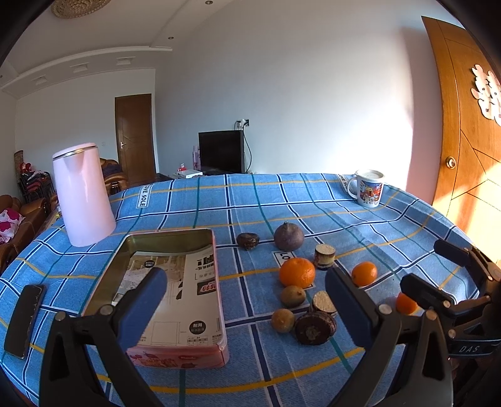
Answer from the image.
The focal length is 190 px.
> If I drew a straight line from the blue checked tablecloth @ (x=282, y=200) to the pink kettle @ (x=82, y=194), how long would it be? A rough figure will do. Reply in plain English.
In the real scene, the blue checked tablecloth and the pink kettle are separated by 49 centimetres, point to point.
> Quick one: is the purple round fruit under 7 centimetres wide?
Yes.
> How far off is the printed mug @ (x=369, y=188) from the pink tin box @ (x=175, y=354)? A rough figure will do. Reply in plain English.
The printed mug lies at a distance from the pink tin box of about 57 centimetres.
